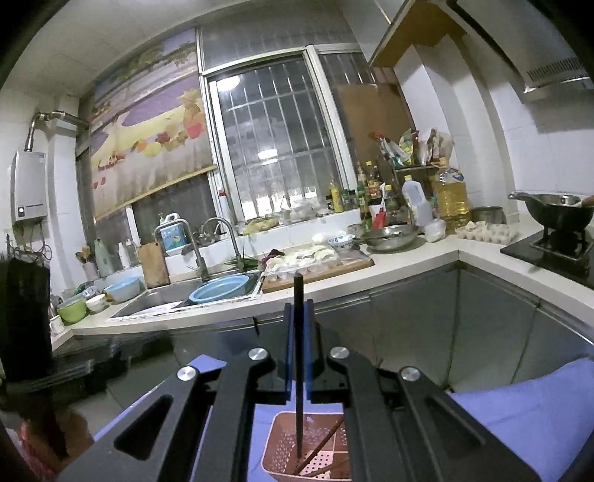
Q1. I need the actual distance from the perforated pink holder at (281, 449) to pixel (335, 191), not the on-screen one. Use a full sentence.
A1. Between the perforated pink holder at (281, 449) and pixel (335, 191), the distance is 114.8 centimeters.

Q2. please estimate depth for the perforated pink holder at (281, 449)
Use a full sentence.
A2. In this image, the depth of the perforated pink holder at (281, 449) is roughly 23.3 centimeters.

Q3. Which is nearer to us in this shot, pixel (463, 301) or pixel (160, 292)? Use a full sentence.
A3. Of pixel (463, 301) and pixel (160, 292), the shallower in depth is pixel (463, 301).

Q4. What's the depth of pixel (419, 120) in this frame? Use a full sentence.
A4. The distance from the camera to pixel (419, 120) comes out to 100.6 centimeters.

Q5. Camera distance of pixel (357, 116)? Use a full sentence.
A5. The distance between the lens and pixel (357, 116) is 114.4 centimeters.

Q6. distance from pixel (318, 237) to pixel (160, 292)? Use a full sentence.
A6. Pixel (318, 237) and pixel (160, 292) sit about 88.3 centimeters from each other.

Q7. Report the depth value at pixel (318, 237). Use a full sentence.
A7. Pixel (318, 237) sits 107.9 centimeters from the camera.

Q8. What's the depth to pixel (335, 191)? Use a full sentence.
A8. Relative to the camera, pixel (335, 191) sits at a depth of 118.2 centimeters.

